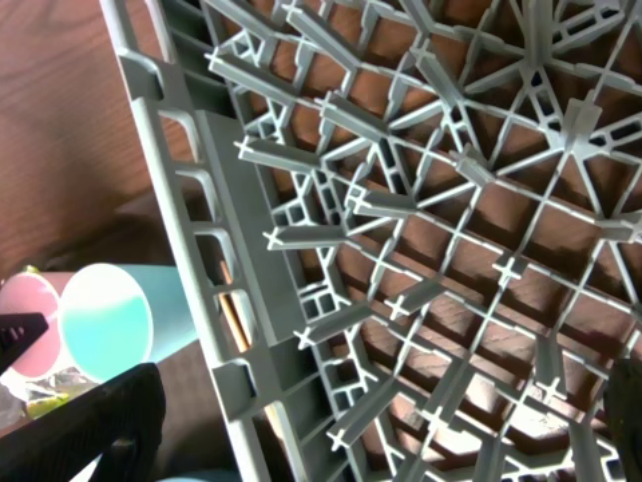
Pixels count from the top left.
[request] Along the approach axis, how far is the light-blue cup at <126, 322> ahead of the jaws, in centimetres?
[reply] 18.7 cm
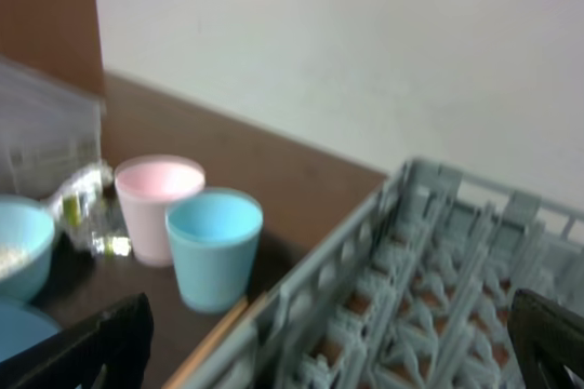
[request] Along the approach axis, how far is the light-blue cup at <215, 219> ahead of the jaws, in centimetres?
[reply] 20.8 cm
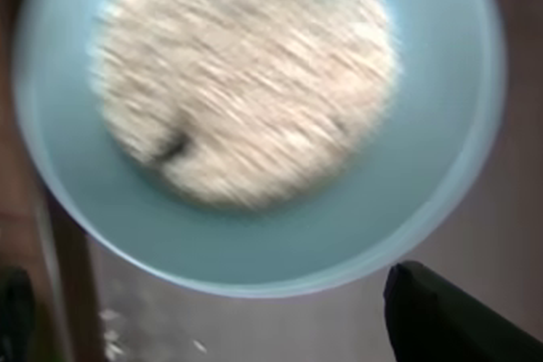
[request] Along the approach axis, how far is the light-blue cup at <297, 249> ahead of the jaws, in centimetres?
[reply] 5.9 cm
